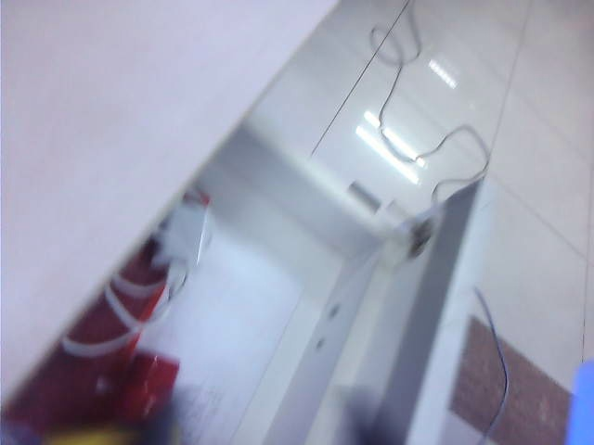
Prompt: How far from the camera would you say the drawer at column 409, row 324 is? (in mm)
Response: 301 mm.

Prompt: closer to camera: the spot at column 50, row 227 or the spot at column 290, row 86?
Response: The spot at column 50, row 227.

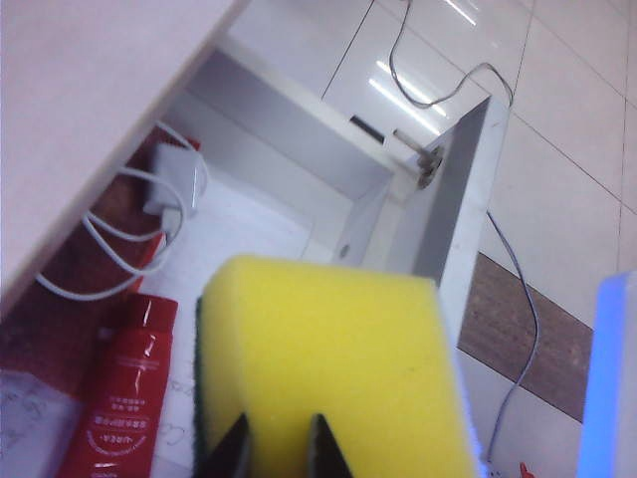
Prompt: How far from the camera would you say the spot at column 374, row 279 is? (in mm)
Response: 129 mm.

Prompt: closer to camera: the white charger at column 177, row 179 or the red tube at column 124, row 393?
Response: The red tube.

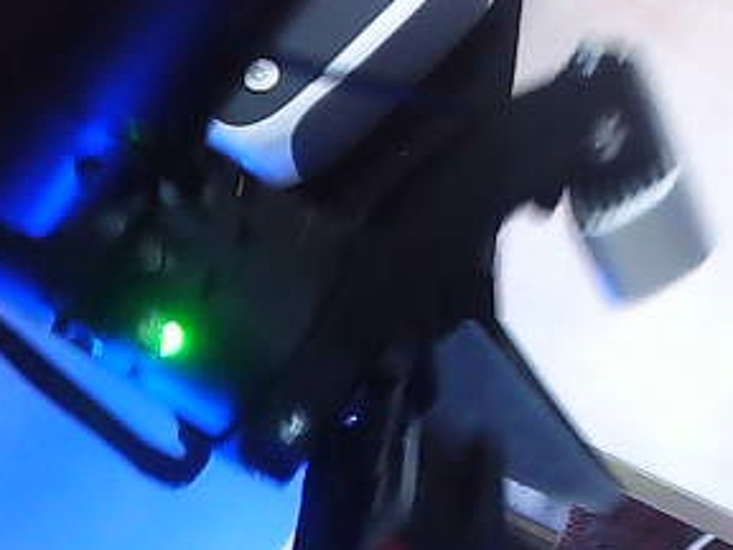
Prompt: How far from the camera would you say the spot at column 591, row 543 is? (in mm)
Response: 519 mm.

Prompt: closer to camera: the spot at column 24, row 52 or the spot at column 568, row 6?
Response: The spot at column 24, row 52.

